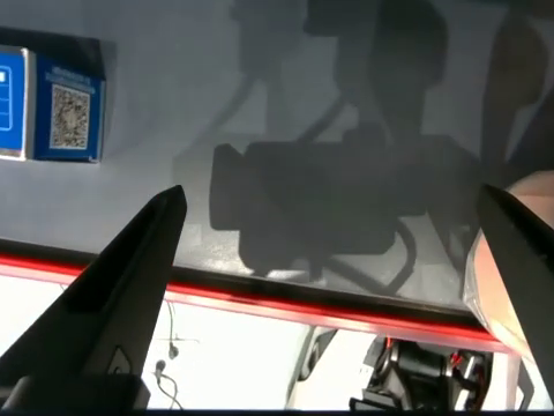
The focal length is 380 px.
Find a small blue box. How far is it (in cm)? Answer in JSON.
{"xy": [19, 105], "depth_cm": 12.1}
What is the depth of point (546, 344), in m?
0.090
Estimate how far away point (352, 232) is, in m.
0.173
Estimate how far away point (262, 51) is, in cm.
16.4
